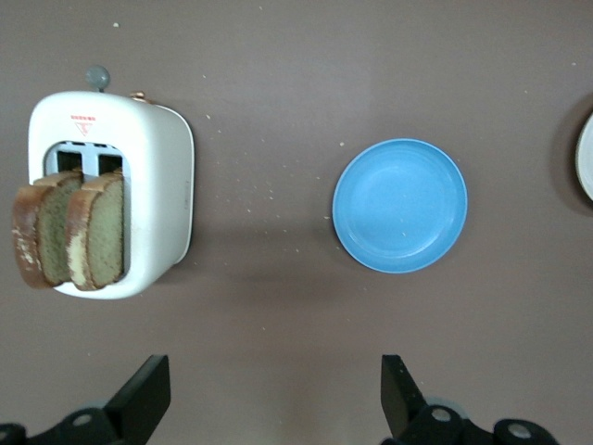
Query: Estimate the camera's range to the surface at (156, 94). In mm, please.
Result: 504
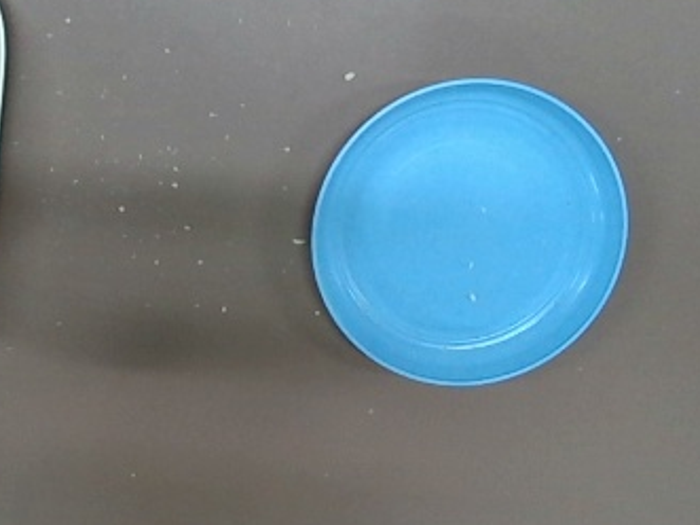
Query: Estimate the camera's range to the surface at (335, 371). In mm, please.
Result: 567
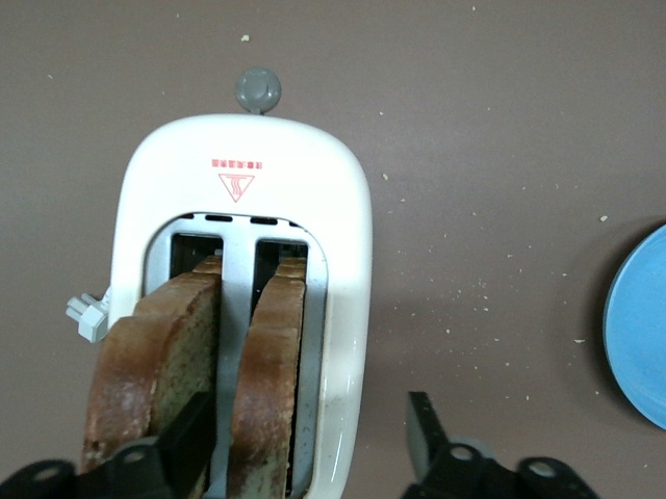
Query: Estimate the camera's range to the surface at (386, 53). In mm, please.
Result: 345
